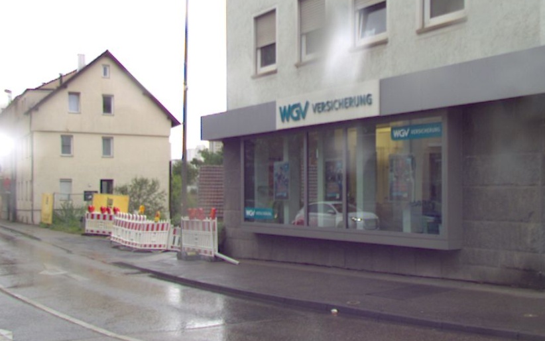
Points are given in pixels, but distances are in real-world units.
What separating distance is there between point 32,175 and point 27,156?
371 centimetres

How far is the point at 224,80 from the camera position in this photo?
1810 cm

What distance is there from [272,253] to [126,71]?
109ft

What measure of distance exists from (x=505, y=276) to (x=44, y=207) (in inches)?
1386

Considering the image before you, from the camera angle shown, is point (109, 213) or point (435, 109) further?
point (109, 213)

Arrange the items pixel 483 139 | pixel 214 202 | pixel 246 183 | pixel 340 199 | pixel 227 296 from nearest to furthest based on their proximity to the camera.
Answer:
pixel 483 139 → pixel 227 296 → pixel 340 199 → pixel 246 183 → pixel 214 202

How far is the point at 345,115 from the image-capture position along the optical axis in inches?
511

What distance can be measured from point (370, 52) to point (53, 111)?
3494cm

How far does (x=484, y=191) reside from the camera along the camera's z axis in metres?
11.0

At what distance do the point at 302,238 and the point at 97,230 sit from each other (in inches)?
695

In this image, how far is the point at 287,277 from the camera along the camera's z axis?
13.4 m

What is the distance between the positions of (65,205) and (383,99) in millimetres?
30796

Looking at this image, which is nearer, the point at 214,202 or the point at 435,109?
the point at 435,109

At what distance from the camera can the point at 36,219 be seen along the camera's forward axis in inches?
1708

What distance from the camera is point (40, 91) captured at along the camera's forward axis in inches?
2079

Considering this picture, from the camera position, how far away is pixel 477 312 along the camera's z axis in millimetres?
8901

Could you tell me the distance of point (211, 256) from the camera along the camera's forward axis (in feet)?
55.9

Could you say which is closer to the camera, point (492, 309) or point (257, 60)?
point (492, 309)

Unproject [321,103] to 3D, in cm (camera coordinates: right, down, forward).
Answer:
(101, -134, 1361)

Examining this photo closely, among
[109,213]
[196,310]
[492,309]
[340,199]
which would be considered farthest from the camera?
[109,213]

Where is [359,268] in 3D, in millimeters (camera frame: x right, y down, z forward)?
(1776, 1948, 13469)

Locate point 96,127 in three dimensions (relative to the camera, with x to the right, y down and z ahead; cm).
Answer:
(-1214, -286, 4547)

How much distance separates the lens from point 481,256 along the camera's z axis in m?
11.1
